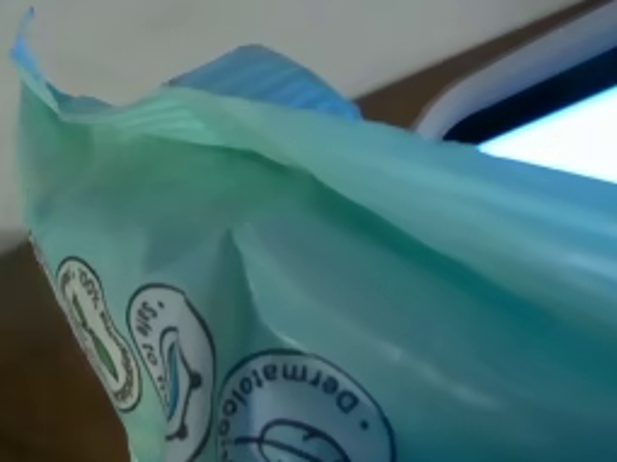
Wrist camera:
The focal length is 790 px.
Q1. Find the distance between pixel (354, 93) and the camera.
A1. around 295 mm

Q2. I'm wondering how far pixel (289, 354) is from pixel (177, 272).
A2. around 15 mm

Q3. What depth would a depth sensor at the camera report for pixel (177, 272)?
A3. around 76 mm

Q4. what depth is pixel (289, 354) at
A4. around 69 mm

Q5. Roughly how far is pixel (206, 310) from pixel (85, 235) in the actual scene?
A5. around 20 mm

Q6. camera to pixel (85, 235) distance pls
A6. around 85 mm

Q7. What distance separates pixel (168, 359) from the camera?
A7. around 74 mm

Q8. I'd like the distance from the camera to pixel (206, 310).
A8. around 74 mm

